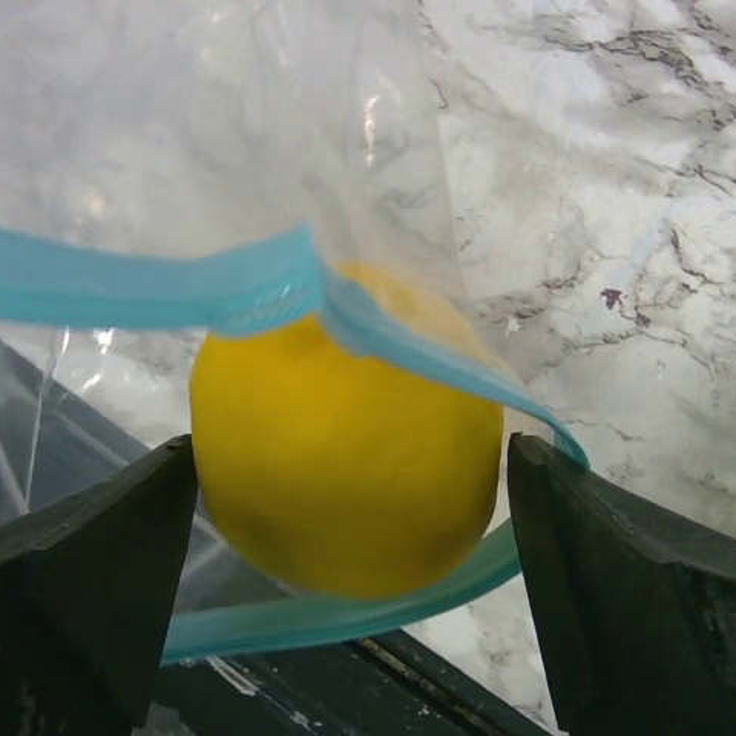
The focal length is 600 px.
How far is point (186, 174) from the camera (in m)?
0.331
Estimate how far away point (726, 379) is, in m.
0.263
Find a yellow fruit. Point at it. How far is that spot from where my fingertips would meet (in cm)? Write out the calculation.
Where the fingertips would meet: pixel (356, 451), depth: about 14.9 cm
Yellow fruit: pixel (350, 468), depth: about 12.5 cm
Forward = object depth - fingertip depth = 12.5 - 14.9 = -2.4 cm
Right of the fingertips: about 0.0 cm
Down from the fingertips: about 0.0 cm
Straight-line distance = sqrt(forward^2 + right^2 + down^2) = sqrt((-2.4)^2 + 0.0^2 + 0.0^2) = 2.4 cm
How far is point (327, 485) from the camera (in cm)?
12.6
